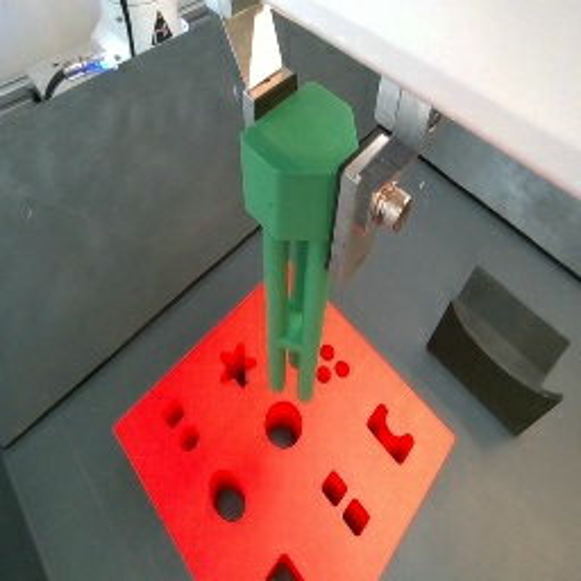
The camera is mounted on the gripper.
Q1. Are the camera and the dark floor @ (100, 500) separated by more than 50 cm?
A1. no

Q2. Are the camera and the red block @ (284, 434) separated by more than 50 cm?
A2. no

Q3. Are the camera and the spot at pixel (194, 380) separated by more than 20 cm?
A3. yes

